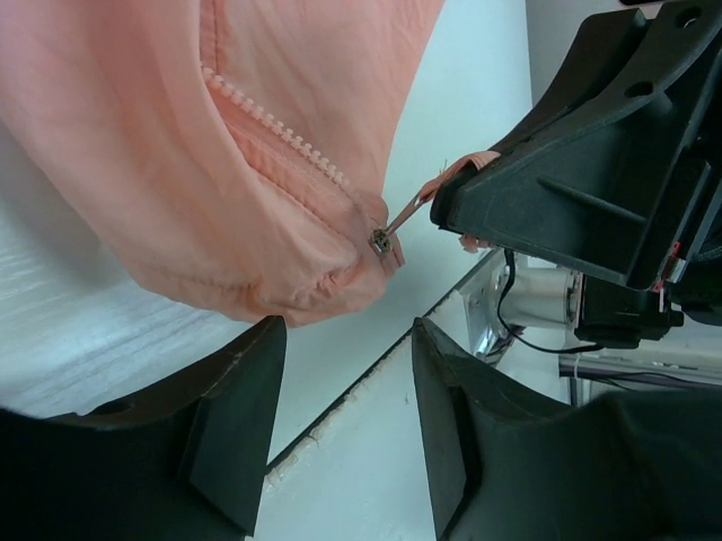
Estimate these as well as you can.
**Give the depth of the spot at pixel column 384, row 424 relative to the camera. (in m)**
Approx. 0.315 m.

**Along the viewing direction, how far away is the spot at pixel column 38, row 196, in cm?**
Approx. 14.3 cm.

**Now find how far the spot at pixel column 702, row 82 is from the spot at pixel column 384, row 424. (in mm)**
Approx. 260 mm.

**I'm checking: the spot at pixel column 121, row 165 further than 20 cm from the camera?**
No.

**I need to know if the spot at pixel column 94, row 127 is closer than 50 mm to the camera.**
No.

